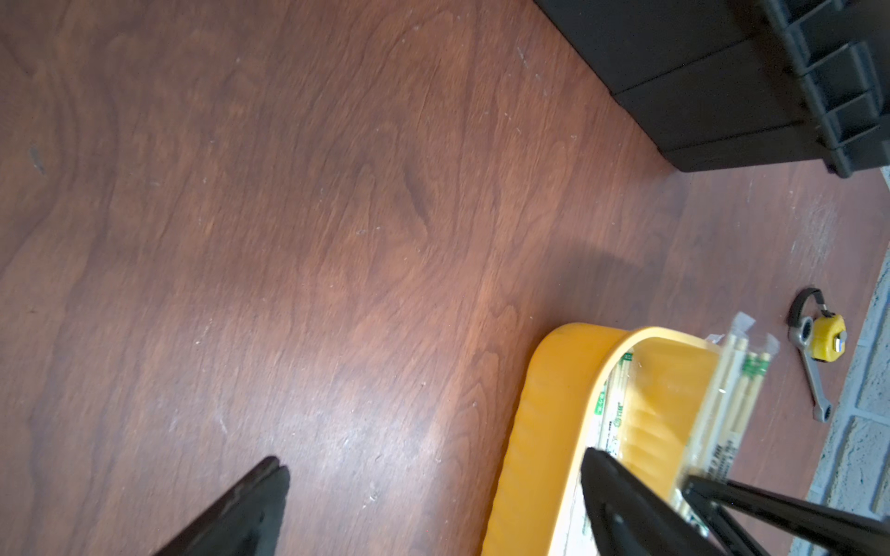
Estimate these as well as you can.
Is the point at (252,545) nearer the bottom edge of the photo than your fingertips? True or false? true
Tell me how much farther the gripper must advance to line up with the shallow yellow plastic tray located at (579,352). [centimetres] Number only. 9.9
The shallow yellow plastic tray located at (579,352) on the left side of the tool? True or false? false
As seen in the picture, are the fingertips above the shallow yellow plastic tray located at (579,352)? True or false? false
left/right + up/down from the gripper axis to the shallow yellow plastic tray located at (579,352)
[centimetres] right 9.1 / down 4.1
